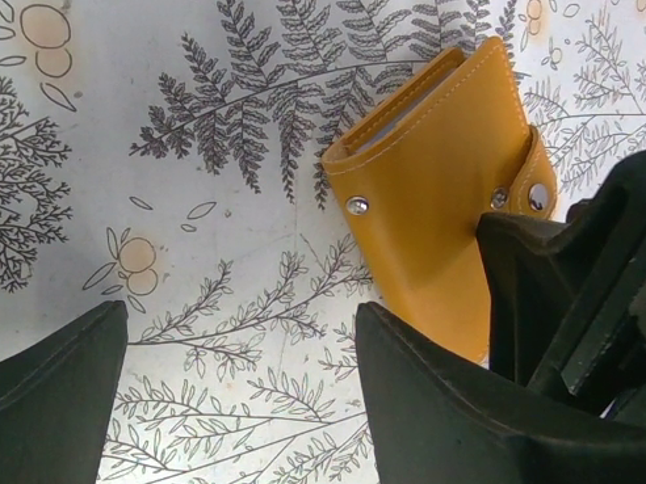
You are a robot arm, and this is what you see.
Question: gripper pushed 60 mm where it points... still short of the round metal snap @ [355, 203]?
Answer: no

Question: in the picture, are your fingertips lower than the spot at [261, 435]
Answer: no

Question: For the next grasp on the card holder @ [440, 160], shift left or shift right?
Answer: right

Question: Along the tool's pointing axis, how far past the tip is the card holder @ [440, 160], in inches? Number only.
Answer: 2.0

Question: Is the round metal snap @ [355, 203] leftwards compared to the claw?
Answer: no

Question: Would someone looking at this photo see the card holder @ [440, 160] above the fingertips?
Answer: yes

